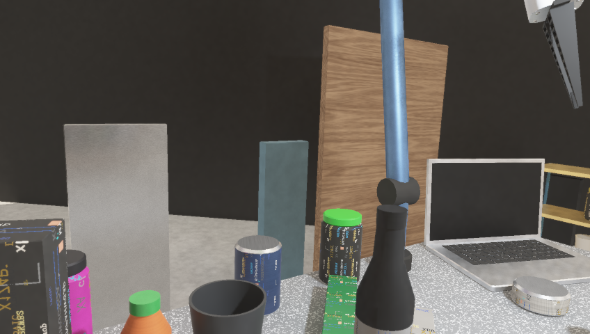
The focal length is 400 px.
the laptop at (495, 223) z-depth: 979 mm
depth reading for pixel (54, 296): 356 mm
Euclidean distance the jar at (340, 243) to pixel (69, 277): 425 mm
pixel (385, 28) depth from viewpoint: 780 mm
